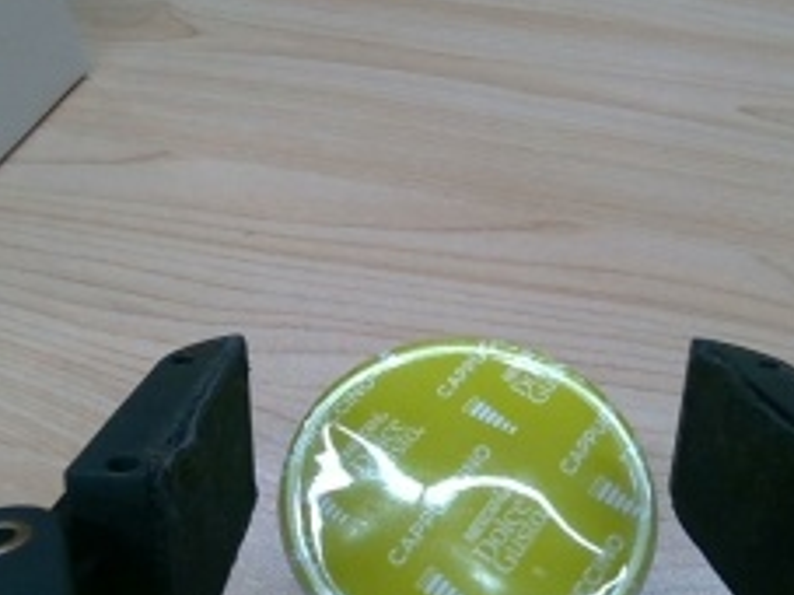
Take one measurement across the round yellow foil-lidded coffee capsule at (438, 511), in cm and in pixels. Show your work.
Physical size ≈ 4.4 cm
Endpoints: (281, 511), (652, 511)
Apparent size = 652 - 281 = 371 px
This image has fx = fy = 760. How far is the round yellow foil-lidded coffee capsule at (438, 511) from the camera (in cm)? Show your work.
Distance = focal length · physical size / apparent size = 760 · 4.4 / 371 = 9.0 cm
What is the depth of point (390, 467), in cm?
9.3
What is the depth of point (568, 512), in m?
0.090
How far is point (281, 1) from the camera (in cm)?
26.1
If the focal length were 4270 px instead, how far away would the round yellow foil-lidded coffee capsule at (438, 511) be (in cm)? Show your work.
Distance = focal length · physical size / apparent size = 4270 · 4.4 / 371 = 50.6 cm
